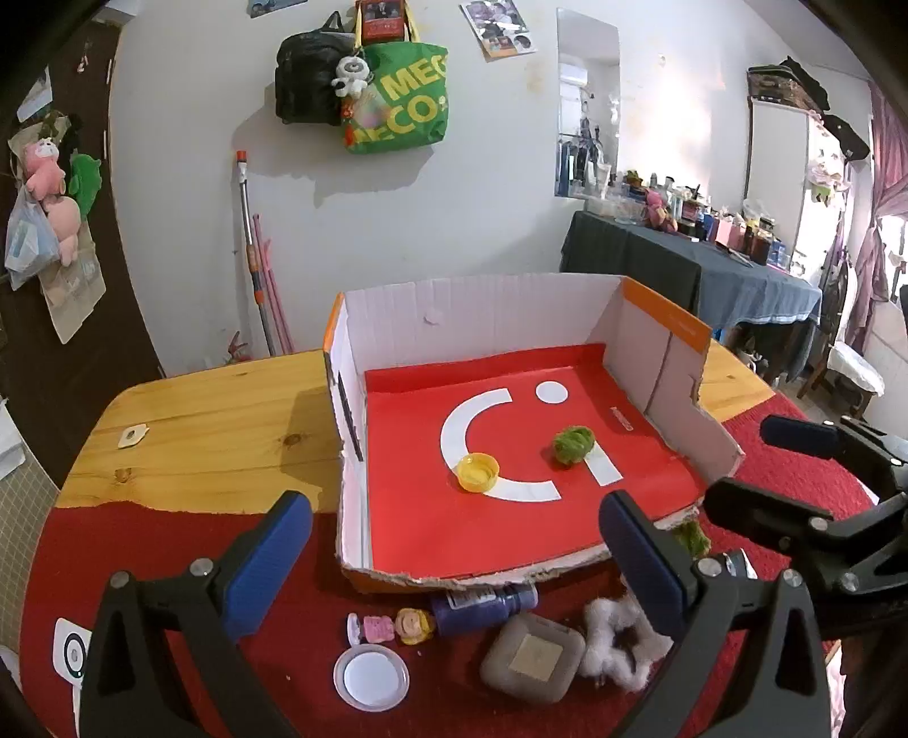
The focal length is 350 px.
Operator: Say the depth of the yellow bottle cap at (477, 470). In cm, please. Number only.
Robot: 25.4
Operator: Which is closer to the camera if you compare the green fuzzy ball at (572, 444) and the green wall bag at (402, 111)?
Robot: green fuzzy ball
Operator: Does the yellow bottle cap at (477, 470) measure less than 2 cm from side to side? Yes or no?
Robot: No.
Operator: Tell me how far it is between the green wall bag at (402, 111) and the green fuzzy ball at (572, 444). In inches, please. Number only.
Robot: 40.5
